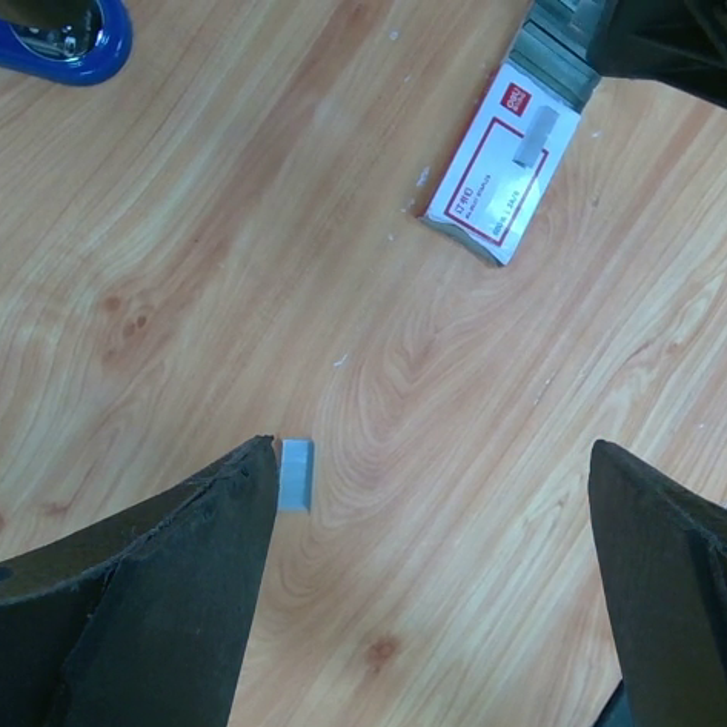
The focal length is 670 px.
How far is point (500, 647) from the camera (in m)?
0.299
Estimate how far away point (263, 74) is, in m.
0.242
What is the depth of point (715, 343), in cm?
31.0
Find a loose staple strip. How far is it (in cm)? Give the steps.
Position in the image: (298, 472)
Endpoints: (295, 511), (297, 439)
Apparent size = √((297 - 295)² + (511 - 439)²) = 72 px
Real size ≈ 2.9 cm
Distance = focal length × real size / apparent size = 670 × 2.9 / 72 = 27.0 cm
